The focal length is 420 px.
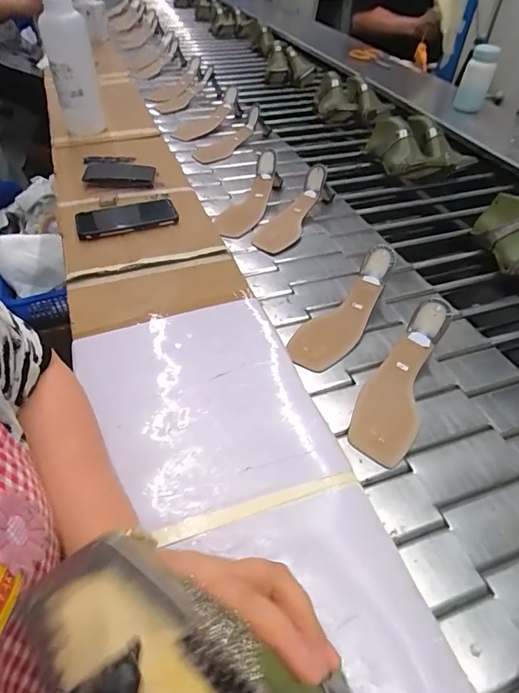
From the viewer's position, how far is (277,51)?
4.589 ft

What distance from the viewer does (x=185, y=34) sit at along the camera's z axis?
2.036 meters

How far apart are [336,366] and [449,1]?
1.772 metres

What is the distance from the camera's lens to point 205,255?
0.650 metres

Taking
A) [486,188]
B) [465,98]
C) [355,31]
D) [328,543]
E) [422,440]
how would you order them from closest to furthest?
1. [328,543]
2. [422,440]
3. [486,188]
4. [465,98]
5. [355,31]

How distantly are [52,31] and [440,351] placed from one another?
37.04 inches

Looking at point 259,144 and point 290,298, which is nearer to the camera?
point 290,298

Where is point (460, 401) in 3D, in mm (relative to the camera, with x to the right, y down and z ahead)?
(254, 69, 544)

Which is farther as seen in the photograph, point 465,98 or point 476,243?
point 465,98

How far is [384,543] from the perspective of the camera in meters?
0.378

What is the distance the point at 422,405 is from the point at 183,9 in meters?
2.451

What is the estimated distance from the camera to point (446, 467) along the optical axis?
47.7 centimetres

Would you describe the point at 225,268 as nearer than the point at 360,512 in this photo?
No

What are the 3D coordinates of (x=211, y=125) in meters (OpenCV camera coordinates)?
(-0.133, -0.608, 1.161)

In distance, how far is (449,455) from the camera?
1.598 feet

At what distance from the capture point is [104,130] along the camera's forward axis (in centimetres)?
98.2

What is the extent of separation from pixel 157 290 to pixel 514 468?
1.624 ft

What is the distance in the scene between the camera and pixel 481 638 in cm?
37.3

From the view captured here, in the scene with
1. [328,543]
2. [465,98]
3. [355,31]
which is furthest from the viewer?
[355,31]

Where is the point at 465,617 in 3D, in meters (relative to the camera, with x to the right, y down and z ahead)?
(0.182, 0.240, 0.384)

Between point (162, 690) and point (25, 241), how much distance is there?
863 mm

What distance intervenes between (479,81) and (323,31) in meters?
0.846

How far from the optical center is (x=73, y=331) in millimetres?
539
